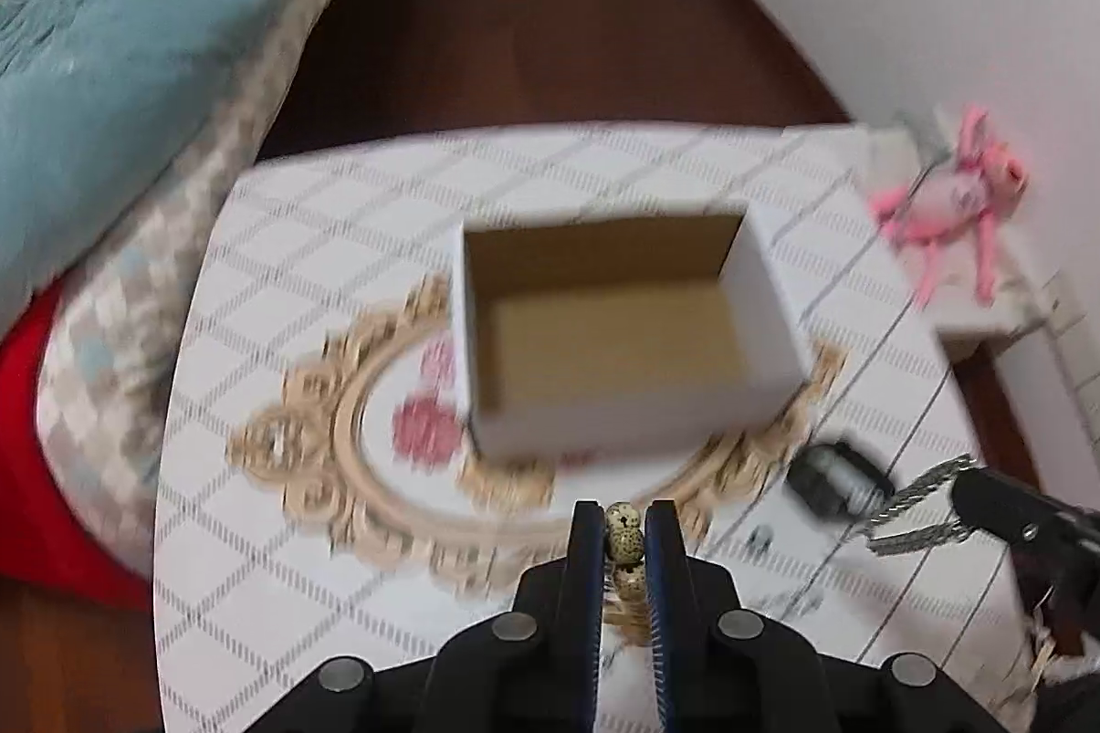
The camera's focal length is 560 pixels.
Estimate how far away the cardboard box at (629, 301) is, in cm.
32.4
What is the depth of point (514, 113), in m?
1.113
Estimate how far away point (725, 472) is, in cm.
32.1
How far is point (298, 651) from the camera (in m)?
0.240
